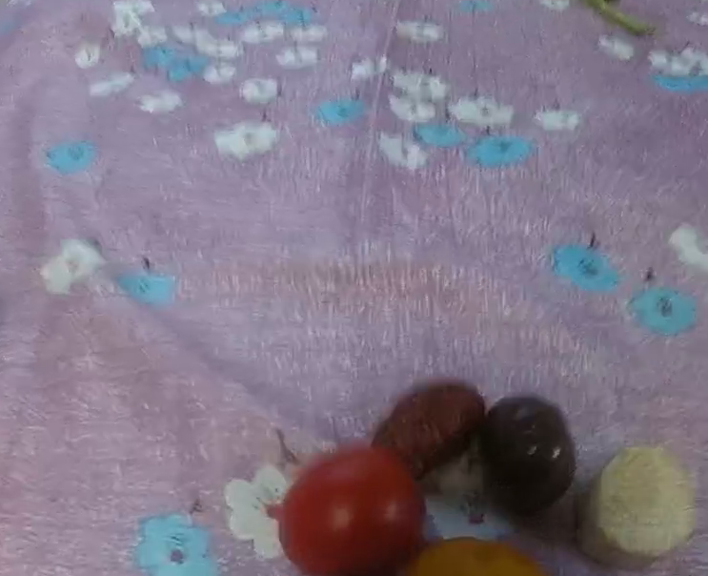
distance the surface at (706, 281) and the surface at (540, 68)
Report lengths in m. It's about 0.151 m.
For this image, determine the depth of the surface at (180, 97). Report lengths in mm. About 264 mm.
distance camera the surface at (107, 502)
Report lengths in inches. About 5.5 in.
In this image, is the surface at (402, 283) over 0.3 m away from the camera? no
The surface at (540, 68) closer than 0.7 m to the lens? yes
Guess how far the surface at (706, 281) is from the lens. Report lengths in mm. Approximately 180 mm.
